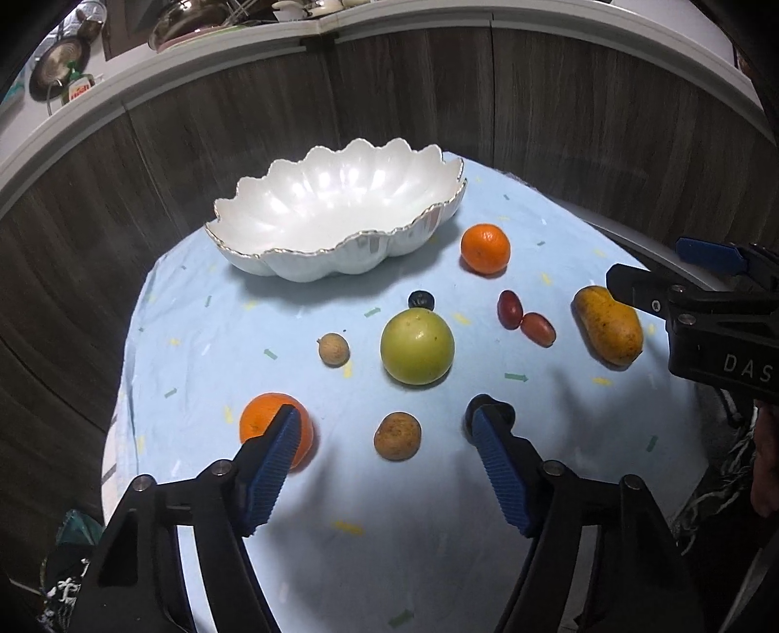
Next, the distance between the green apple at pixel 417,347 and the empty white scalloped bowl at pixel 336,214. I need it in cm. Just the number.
25.0
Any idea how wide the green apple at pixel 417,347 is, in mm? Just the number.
46
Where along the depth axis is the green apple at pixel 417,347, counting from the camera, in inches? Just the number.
6.7
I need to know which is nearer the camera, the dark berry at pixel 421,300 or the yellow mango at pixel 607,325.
yellow mango
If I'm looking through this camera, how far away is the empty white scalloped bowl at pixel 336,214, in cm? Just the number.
35.0
